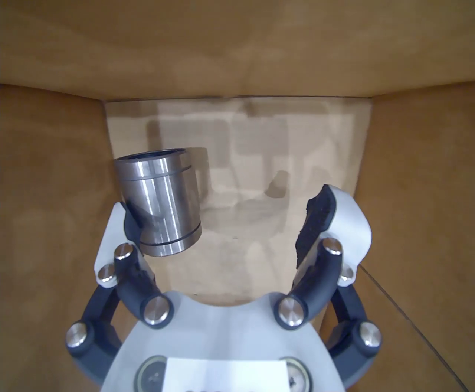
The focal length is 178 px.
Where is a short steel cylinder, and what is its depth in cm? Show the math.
Position in the image: (158, 202)
Endpoints: (132, 209), (198, 193)
Size in pixels = √((198 − 132)² + (209 − 193)²) = 68 px
Actual size ≈ 4.1 cm
Depth = focal length × actual size / size in pixels = 178 × 4.1 / 68 = 10.7 cm
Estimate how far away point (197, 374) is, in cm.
4.4
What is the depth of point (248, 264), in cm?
18.5
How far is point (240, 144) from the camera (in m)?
0.145
